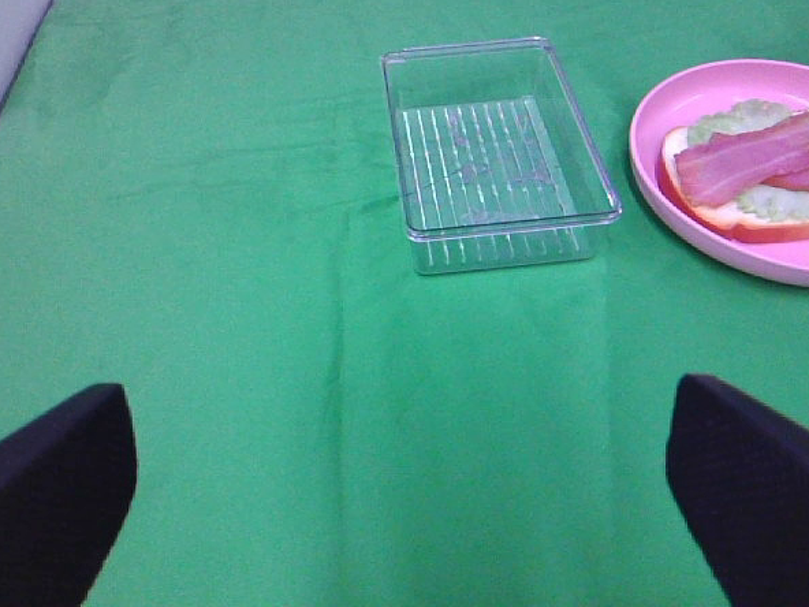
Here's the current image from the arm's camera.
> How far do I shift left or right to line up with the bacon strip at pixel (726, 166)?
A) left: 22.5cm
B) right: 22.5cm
B
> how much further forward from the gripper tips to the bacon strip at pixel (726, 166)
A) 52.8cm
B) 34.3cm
B
